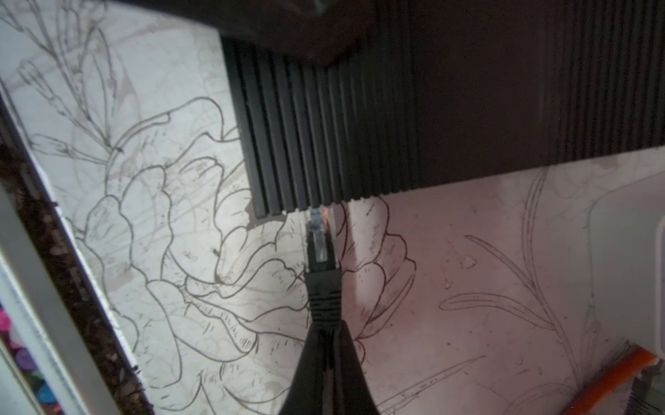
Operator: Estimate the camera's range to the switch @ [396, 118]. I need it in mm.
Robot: Depth: 66 millimeters.
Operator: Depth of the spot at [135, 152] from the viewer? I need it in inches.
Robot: It's 3 inches away.
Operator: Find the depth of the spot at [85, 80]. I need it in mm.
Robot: The spot at [85, 80] sits about 81 millimeters away.
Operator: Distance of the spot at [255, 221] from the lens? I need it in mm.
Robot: It's roughly 95 millimeters from the lens.
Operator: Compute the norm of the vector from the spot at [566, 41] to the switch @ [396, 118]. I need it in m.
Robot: 0.05 meters or so.
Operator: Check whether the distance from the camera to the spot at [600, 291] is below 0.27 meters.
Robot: Yes
